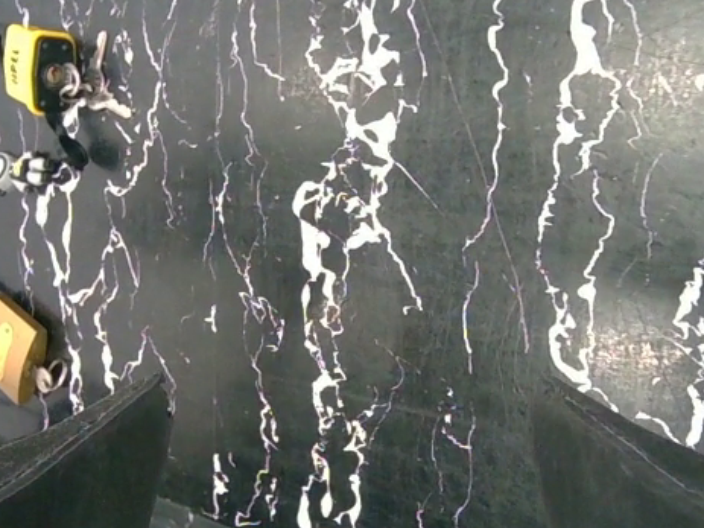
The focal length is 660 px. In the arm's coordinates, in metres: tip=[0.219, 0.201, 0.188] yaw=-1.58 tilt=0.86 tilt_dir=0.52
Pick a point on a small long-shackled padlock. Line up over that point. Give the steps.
Small long-shackled padlock: at (11, 337)
Going straight down, the gripper lands at: (530, 289)
Error right in the picture ~ -0.360 m
Error up in the picture ~ -0.053 m
Picture right, in the arm's axes = (cos(yaw), sin(yaw)) = (cos(-1.58), sin(-1.58)) = (-0.009, -1.000)
Picture up, in the arm's axes = (-sin(yaw), cos(yaw)) = (1.000, -0.009)
Move = error right * picture right + error up * picture up = -0.360 * (-0.009, -1.000) + (-0.053) * (1.000, -0.009) = (-0.050, 0.360) m
New position = tip + move = (0.219, 0.201) + (-0.050, 0.360) = (0.169, 0.561) m
Distance to move = sqrt((-0.050)**2 + 0.360**2) = 0.363 m
Already lined up (within 0.02 m)? 0.363 >= 0.02, so no
